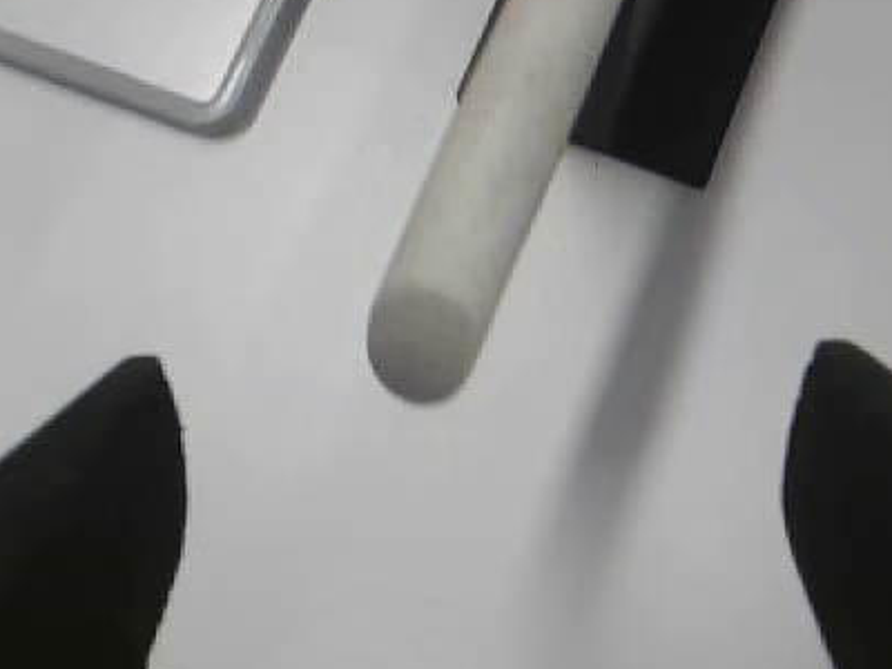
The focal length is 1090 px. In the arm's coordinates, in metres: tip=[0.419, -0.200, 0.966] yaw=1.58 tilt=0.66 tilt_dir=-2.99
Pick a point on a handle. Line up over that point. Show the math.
Handle: pixel (491, 172)
Where the gripper would land: (550, 449)
Offset right in the image ≈ -0.003 m
Offset up in the image ≈ 0.040 m
Image right, in the arm's axes = (cos(yaw), sin(yaw)) = (cos(1.58), sin(1.58)) = (-0.009, 1.000)
Image up, in the arm's axes = (-sin(yaw), cos(yaw)) = (-1.000, -0.009)
Move = offset right × image right + offset up × image up = -0.003 × (-0.009, 1.000) + 0.040 × (-1.000, -0.009) = (-0.040, -0.003) m
Goal = tip + move = (0.419, -0.200) + (-0.040, -0.003) = (0.379, -0.203) m
Length of the move = √((-0.040)² + (-0.003)²) = 0.040 m
Lined up before moving (within 0.02 m)? 0.040 ≥ 0.02, so no
